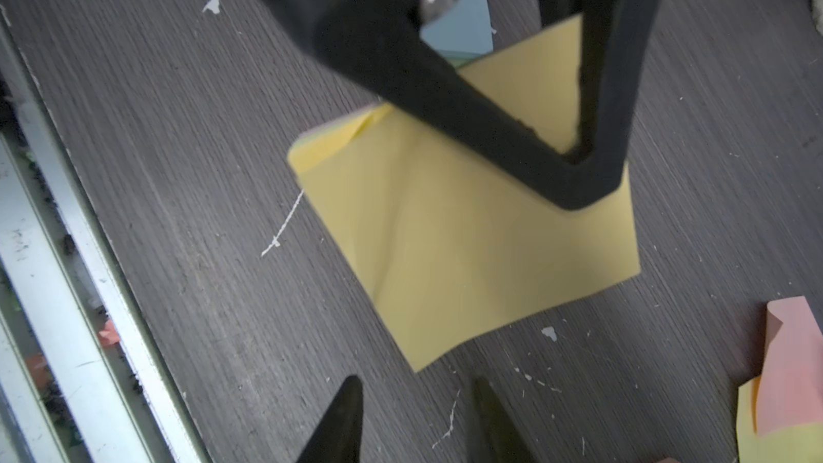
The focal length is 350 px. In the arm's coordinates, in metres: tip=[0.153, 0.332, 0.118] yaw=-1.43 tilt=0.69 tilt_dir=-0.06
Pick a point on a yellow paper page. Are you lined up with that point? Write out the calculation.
Yellow paper page: at (464, 253)
Where the gripper would land if lowered straight down: (393, 331)
Gap right in the image ≈ 0.011 m
Gap up in the image ≈ 0.035 m
Image right, in the arm's axes = (cos(yaw), sin(yaw)) = (cos(-1.43), sin(-1.43)) = (0.140, -0.990)
Image up, in the arm's axes = (-sin(yaw), cos(yaw)) = (0.990, 0.140)
Move = gap right × image right + gap up × image up = 0.011 × (0.140, -0.990) + 0.035 × (0.990, 0.140) = (0.036, -0.006) m
Goal = tip + move = (0.153, 0.332) + (0.036, -0.006) = (0.189, 0.326) m
Distance to move = √(0.036² + (-0.006)²) = 0.036 m
Lined up (within 0.02 m)? 0.036 ≥ 0.02, so no
